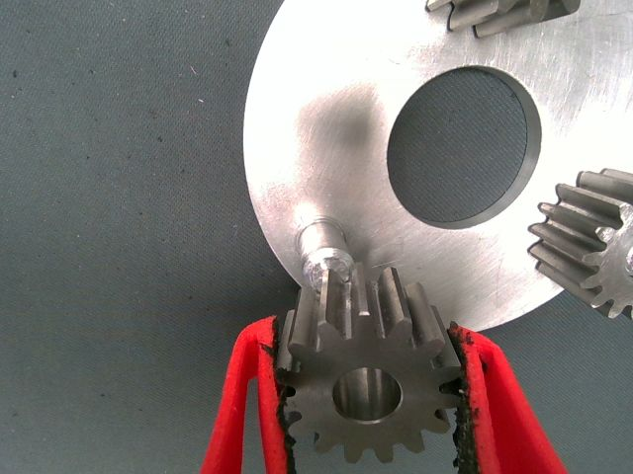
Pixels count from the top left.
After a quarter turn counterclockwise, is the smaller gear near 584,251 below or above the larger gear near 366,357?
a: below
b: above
b
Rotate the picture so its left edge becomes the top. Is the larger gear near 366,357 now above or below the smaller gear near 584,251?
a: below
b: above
b
